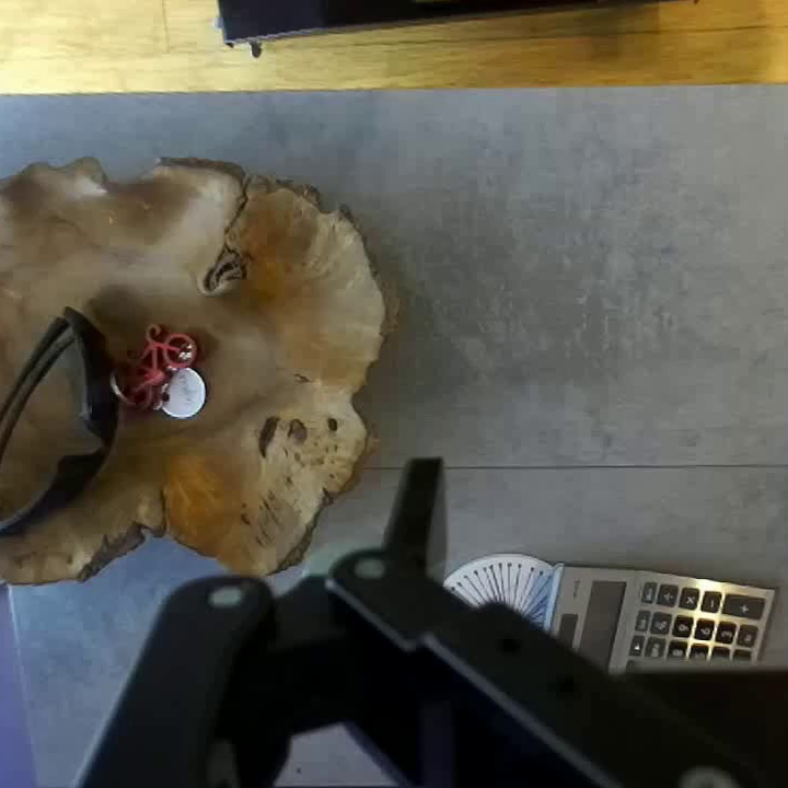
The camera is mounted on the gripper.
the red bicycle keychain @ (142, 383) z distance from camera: 46.3 cm
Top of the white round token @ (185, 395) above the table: 2.4 cm
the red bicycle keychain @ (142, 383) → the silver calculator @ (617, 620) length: 31.5 cm
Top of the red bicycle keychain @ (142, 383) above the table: 2.9 cm
